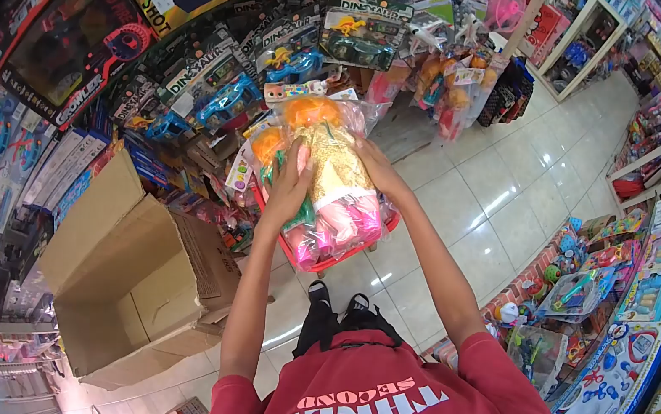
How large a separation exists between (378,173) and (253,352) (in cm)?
36.0

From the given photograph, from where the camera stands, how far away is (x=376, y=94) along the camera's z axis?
1063 mm

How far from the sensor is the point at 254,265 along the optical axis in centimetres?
37.7

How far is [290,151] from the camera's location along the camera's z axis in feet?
1.446

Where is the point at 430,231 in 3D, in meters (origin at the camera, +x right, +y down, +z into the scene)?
(0.160, 0.038, 0.391)

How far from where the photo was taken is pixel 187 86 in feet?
1.452

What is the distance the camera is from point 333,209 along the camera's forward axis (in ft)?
1.330

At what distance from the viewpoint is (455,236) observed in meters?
1.389

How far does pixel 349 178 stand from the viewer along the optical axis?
430mm

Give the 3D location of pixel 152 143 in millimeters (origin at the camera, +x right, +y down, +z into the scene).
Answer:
(-558, -206, 657)

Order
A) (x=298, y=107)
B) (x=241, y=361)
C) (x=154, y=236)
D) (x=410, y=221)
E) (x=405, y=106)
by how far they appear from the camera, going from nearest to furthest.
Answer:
1. (x=241, y=361)
2. (x=410, y=221)
3. (x=298, y=107)
4. (x=154, y=236)
5. (x=405, y=106)

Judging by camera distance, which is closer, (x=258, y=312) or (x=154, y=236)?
(x=258, y=312)

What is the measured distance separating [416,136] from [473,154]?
1.333ft

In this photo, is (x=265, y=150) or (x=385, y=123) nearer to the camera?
(x=265, y=150)

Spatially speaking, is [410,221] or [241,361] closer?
[241,361]

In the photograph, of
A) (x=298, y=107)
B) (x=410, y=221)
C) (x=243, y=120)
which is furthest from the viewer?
(x=243, y=120)

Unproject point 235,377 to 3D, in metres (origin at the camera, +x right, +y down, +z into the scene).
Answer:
(-0.132, 0.228, 0.278)

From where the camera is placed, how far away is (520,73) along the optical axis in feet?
3.428

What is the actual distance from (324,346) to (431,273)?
0.248m

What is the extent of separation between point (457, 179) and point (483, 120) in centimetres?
42.6

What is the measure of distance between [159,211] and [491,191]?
5.747 ft

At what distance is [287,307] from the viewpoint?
1.425 m

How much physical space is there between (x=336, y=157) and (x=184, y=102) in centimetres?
36.0
